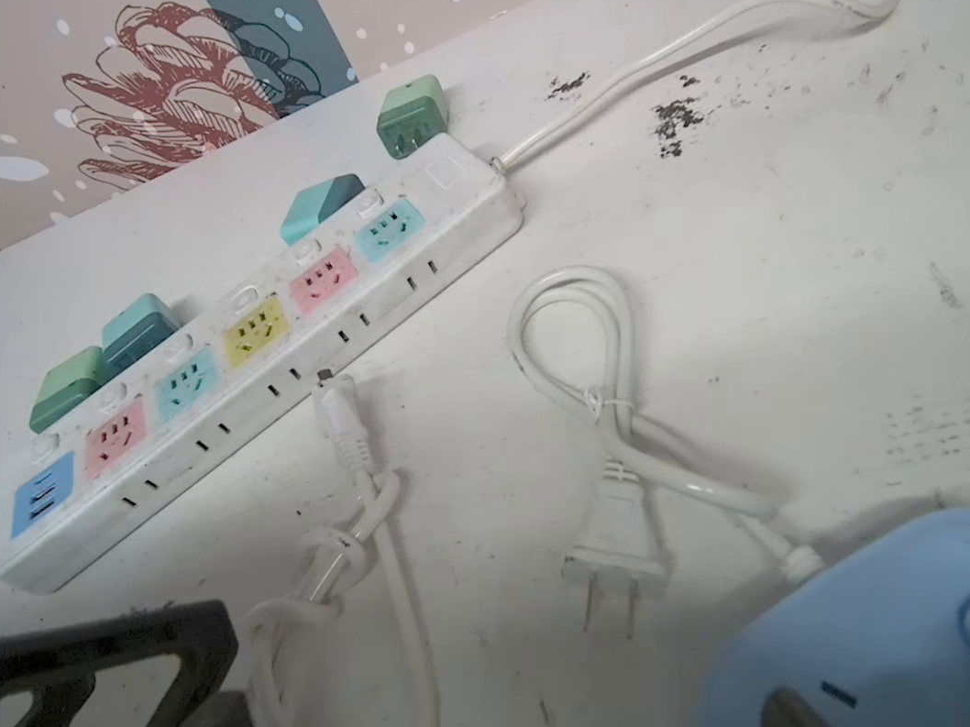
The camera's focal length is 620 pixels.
Making a two-panel strip of the blue block at (143, 324) and the teal plug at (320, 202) arranged as they are in the photo, which panel goes on the right, the blue block at (143, 324) or the teal plug?
Options: the teal plug | the blue block
-> the teal plug
Of the blue block at (143, 324) or the teal plug, which one would someone be wrong to call the one on the right in this photo?
Options: the teal plug | the blue block
-> the blue block
To tow the power strip closer to the centre of the photo, which side of it should the rope be tied to, left or right?
Options: left | right
-> right
On a round trip from its current spot to the power strip and back, does the gripper's return leg head left in the camera view?
Options: yes | no
-> no
